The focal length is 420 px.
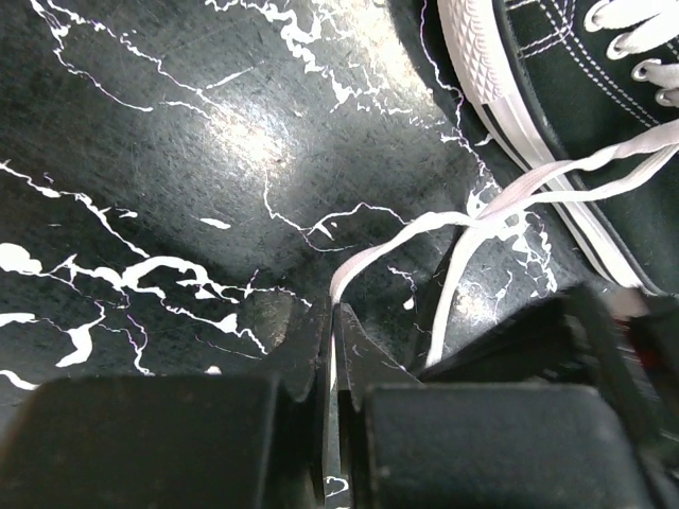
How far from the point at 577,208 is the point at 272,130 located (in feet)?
0.493

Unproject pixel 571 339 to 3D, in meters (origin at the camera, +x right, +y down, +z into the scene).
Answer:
(0.068, 0.024, 0.122)

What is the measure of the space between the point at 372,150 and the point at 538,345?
94 mm

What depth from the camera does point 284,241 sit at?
160 millimetres

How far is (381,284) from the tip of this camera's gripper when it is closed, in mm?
41

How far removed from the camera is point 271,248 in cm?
15.8

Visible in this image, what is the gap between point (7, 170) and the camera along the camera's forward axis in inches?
4.68

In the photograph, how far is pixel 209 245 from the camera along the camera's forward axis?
0.487 ft

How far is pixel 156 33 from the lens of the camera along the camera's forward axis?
4.94 inches

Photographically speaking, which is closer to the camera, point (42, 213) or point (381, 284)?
point (42, 213)

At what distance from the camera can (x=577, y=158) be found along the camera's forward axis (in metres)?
0.175

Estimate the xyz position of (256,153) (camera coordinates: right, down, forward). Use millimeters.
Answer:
(-30, -37, 147)

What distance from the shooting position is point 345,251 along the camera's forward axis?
6.78 inches

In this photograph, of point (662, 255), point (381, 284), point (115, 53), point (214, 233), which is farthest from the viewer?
point (662, 255)

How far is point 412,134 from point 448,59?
34mm

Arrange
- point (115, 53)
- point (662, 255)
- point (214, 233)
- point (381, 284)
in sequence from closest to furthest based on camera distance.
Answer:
point (115, 53) → point (214, 233) → point (381, 284) → point (662, 255)

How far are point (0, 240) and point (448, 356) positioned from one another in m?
0.157

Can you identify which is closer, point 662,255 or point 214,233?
point 214,233

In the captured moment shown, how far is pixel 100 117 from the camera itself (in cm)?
12.5

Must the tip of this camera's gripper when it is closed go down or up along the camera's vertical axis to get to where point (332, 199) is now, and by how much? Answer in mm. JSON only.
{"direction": "up", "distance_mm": 42}

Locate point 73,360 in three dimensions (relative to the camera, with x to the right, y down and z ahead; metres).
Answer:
(-0.091, 0.035, 0.139)

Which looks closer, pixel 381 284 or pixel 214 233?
pixel 214 233

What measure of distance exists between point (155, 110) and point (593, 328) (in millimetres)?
147

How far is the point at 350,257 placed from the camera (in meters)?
0.174

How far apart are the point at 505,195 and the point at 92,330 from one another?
17.5 centimetres

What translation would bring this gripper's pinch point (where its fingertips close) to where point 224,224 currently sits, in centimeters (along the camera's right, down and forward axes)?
(-4.0, -3.2, 0.0)

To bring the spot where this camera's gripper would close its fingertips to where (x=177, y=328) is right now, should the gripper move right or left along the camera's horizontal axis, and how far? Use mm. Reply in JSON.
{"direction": "left", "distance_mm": 58}
